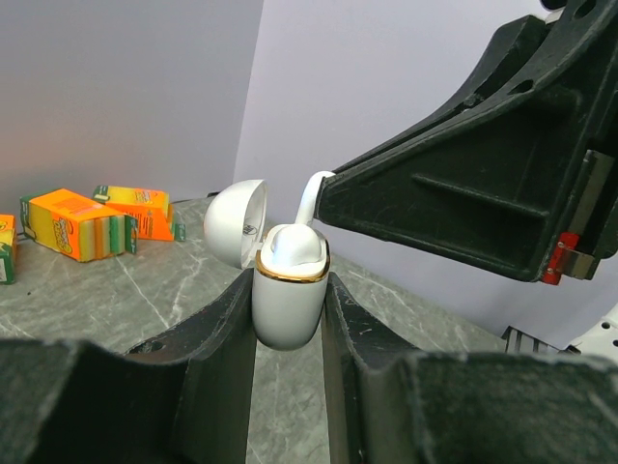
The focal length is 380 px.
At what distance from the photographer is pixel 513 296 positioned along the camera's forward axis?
0.69 m

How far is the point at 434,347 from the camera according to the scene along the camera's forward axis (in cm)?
60.7

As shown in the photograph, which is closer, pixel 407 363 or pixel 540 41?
pixel 407 363

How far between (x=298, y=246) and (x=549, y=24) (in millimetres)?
141

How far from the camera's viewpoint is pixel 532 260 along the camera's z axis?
0.425 feet

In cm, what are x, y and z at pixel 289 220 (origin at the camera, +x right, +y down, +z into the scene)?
(-4.5, -3.3, 91.6)

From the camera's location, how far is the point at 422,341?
61.5 centimetres

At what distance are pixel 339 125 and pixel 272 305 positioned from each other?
722mm

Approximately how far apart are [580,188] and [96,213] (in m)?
0.62

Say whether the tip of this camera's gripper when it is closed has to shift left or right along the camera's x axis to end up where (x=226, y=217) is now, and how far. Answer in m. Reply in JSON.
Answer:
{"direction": "left", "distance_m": 0.022}

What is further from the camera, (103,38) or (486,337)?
(486,337)

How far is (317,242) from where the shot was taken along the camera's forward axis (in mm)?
115

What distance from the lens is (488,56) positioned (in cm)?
16.1

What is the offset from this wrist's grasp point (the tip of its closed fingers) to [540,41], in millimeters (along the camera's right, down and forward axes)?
(100, -96, 2)

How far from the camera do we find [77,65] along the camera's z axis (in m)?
0.59

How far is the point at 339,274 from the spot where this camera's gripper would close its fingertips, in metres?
0.60

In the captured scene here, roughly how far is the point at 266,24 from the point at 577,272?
84.9 cm

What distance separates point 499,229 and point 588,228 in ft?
0.09

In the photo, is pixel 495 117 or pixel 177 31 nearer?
pixel 495 117

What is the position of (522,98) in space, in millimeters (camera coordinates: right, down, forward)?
(69, -44, 120)

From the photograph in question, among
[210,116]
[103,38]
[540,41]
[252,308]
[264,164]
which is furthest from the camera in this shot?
[264,164]

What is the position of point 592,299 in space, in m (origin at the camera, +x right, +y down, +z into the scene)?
(0.476, 0.108, 0.626)

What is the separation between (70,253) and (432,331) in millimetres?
602

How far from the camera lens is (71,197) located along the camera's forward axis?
23.86 inches

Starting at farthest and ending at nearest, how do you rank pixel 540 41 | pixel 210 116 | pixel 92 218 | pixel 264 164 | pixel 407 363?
pixel 264 164 > pixel 210 116 > pixel 92 218 > pixel 540 41 > pixel 407 363

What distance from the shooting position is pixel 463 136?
0.419 ft

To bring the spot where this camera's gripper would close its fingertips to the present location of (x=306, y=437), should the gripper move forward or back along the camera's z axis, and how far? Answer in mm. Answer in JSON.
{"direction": "forward", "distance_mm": 263}
